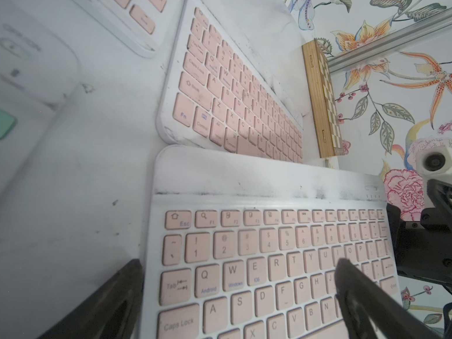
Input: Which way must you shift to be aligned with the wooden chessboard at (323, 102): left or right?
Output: right
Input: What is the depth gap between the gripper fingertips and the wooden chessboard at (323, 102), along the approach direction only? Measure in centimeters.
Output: about 35.8 cm
